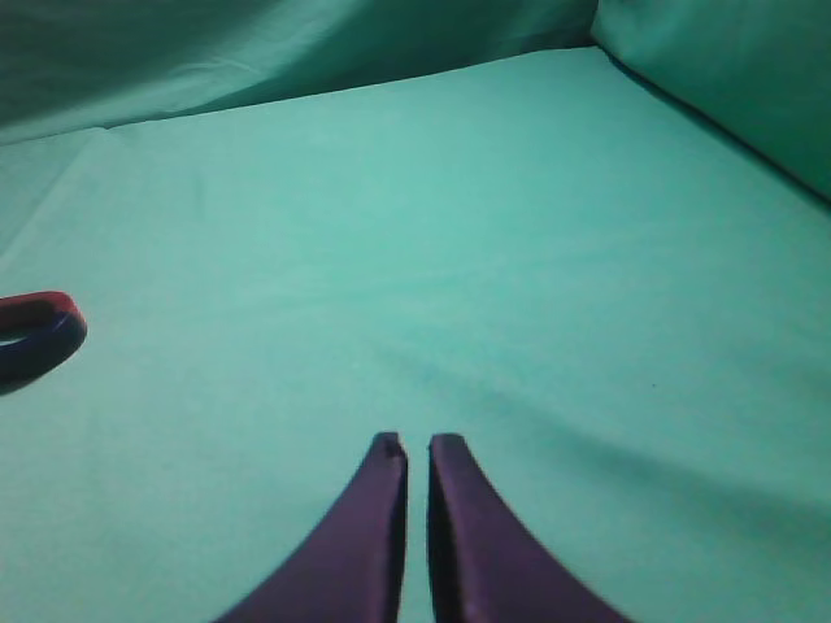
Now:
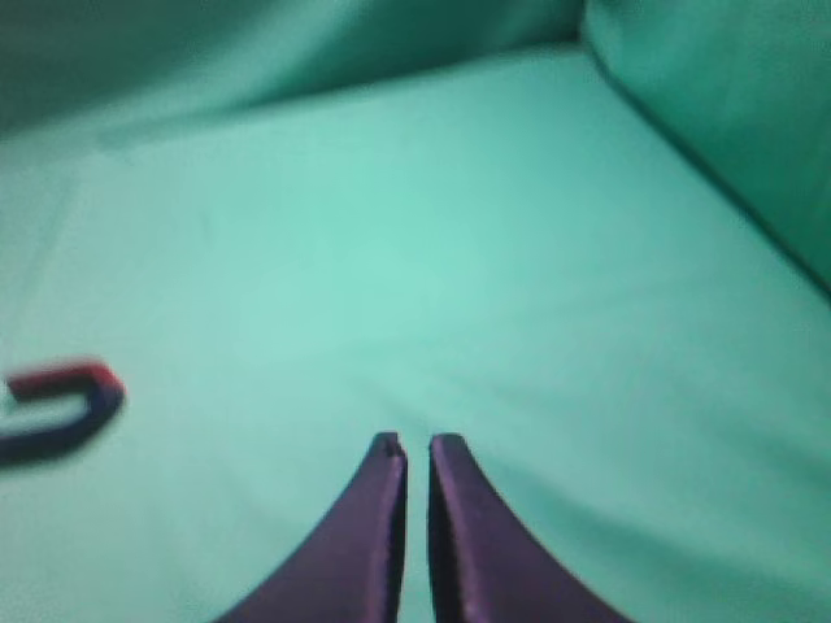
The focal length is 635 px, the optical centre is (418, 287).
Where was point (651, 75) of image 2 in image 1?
[661, 49]
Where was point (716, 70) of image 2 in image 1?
[730, 19]
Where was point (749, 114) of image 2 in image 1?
[767, 53]
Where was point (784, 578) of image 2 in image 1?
[826, 495]
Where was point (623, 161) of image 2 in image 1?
[632, 127]
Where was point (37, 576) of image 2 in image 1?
out of view
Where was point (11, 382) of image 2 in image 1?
out of view
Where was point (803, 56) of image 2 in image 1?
out of view
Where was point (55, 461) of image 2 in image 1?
out of view
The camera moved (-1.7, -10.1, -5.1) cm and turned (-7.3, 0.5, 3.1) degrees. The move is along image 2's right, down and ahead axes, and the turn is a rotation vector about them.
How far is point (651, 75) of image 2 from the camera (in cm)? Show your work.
Match in image 1: (661, 49)
Lens distortion: small
With the camera's turn undone = (661, 49) rotated by (7.3, -0.5, -3.1) degrees = (653, -61)
Disparity in y = -61 − 75 = -136 px
Pixels from centre = -61 − 287 = -348 px
Depth = (focal length × move down − pixels from centre × move ahead) ÷ disparity = (635 × (-10.1) − (-348) × (-5.1)) ÷ (-136) = (-6413.5 − 1774.8) ÷ (-136) = -8188.3 ÷ (-136) = 60.2 cm
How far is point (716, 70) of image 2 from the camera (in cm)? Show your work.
Match in image 1: (730, 19)
Lens distortion: small
With the camera's turn undone = (730, 19) rotated by (7.3, -0.5, -3.1) degrees = (726, -99)
Disparity in y = -99 − 70 = -169 px
Pixels from centre = -99 − 287 = -386 px
Depth = (focal length × move down − pixels from centre × move ahead) ÷ disparity = (635 × (-10.1) − (-386) × (-5.1)) ÷ (-169) = (-6413.5 − 1968.6) ÷ (-169) = -8382.1 ÷ (-169) = 49.6 cm
